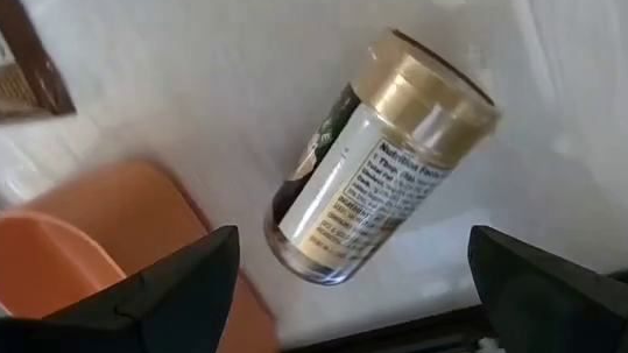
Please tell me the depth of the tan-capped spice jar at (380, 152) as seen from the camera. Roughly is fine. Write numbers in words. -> Fourteen centimetres.
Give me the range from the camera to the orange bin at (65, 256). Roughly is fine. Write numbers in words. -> Twenty-seven centimetres.
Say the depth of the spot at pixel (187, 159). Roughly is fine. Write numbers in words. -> Twenty-three centimetres.
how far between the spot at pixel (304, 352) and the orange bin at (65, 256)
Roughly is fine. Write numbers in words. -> Nineteen centimetres.
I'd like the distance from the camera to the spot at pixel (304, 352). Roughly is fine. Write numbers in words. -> Thirty centimetres.
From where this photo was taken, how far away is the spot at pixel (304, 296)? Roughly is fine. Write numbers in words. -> Twenty-seven centimetres.
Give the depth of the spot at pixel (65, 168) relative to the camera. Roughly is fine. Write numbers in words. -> Twenty-five centimetres.
